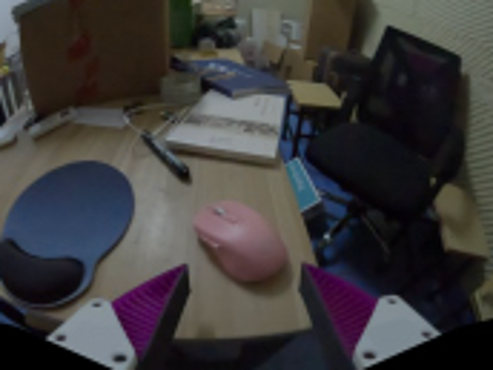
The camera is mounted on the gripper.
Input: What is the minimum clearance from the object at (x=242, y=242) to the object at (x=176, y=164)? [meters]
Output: 0.078
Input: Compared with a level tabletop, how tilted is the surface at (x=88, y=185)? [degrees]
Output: 0
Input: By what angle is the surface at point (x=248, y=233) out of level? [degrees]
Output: 2
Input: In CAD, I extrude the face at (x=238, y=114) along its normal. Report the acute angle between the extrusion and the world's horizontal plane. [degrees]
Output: 88
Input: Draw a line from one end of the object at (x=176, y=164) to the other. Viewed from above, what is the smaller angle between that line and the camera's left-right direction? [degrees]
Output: 45
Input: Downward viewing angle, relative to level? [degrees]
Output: 43
